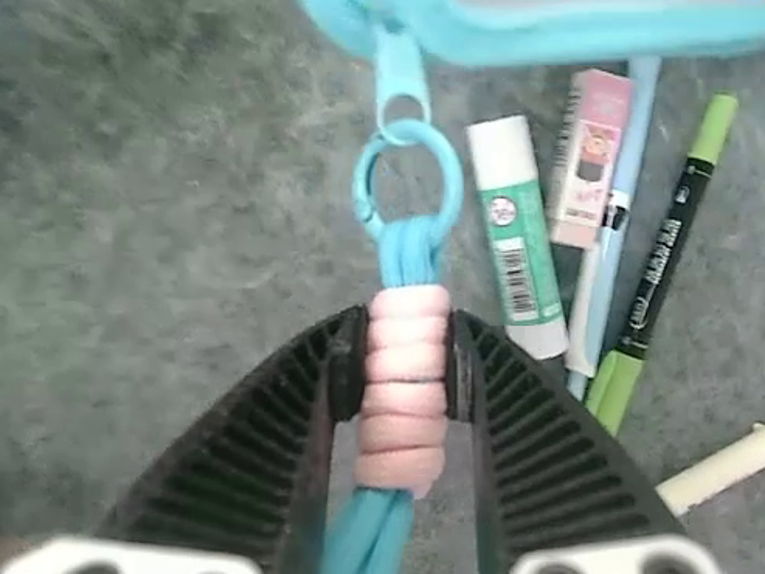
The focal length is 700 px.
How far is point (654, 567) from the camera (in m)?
0.076
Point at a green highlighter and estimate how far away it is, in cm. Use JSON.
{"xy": [613, 385], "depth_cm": 24.9}
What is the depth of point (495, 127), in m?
0.229
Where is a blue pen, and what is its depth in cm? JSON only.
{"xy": [599, 266], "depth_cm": 24.9}
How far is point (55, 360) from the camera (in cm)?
21.8
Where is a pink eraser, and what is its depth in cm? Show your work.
Pixel: (588, 141)
Edge pixels: (565, 243), (606, 73)
Span in the image = √((606 - 565)² + (243 - 73)²) = 175 px
Actual span ≈ 6.0 cm
Distance = focal length · actual span / span in the image = 700 · 6.0 / 175 = 24.0 cm
